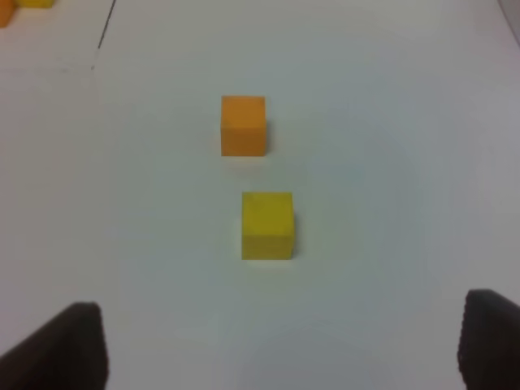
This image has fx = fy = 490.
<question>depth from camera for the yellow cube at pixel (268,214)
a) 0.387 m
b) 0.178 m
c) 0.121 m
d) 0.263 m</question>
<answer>a</answer>
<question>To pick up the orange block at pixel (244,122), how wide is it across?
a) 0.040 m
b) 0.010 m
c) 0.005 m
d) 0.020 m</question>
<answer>a</answer>
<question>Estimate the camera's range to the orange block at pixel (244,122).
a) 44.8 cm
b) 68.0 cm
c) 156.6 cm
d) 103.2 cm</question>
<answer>a</answer>
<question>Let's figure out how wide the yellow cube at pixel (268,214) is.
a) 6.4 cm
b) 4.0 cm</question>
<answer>b</answer>
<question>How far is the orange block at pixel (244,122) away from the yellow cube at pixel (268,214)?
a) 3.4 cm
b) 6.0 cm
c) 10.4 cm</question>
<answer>c</answer>
